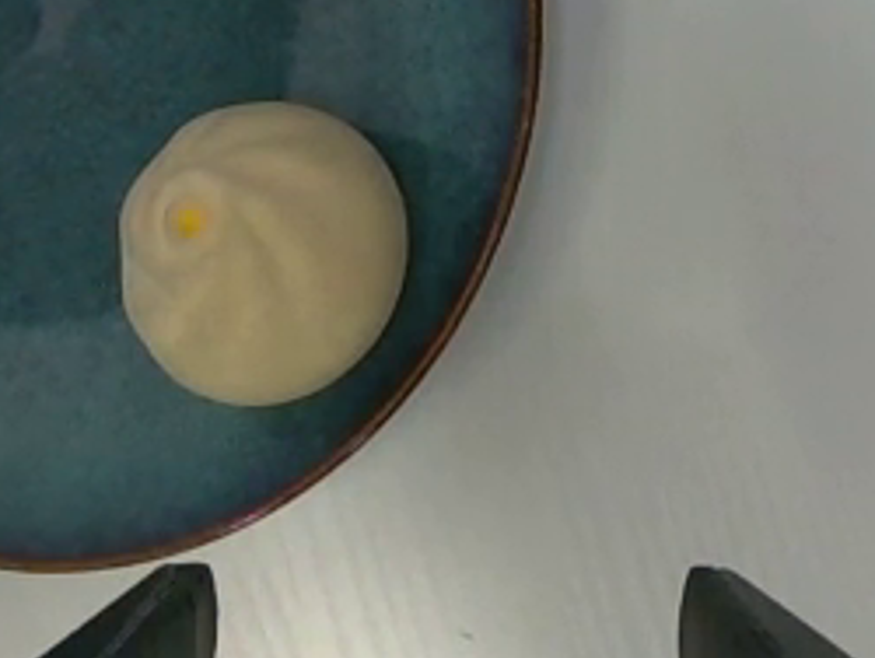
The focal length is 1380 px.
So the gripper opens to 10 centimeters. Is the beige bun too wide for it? nope
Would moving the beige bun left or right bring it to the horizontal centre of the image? right
